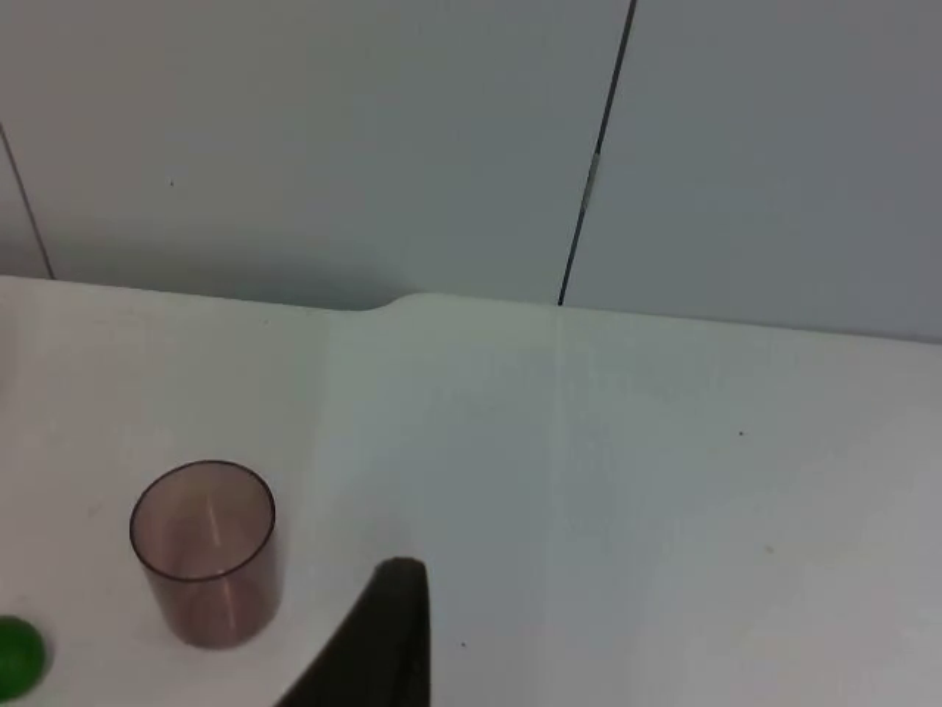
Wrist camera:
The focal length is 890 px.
If the gripper fingers can only open to 10 cm, is the cup too wide to fit between them?
Answer:
No.
which way does the green ball need to move to get to the cup? left or right?
Answer:
right
Using the green ball as the anchor, which vertical direction in the image is the cup? Answer up or down.
Answer:
up
